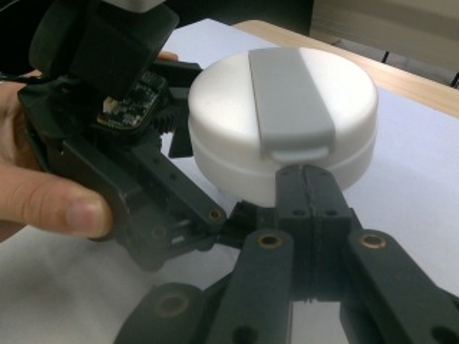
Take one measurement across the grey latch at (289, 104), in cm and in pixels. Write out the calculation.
Physical span ≈ 2.2 cm
Opposite edges: (255, 109), (322, 100)
Span in pixels = √((322 − 255)² + (109 − 100)²) = 68 px
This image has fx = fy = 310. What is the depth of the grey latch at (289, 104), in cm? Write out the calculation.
Distance from the camera = focal length × physical span ÷ span in pixels = 310 × 2.2 ÷ 68 = 10.0 cm
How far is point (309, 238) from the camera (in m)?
0.077
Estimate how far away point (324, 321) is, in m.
0.170
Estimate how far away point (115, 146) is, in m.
0.121
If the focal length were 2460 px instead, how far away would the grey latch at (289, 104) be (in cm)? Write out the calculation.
Distance from the camera = focal length × physical span ÷ span in pixels = 2460 × 2.2 ÷ 68 = 79.6 cm
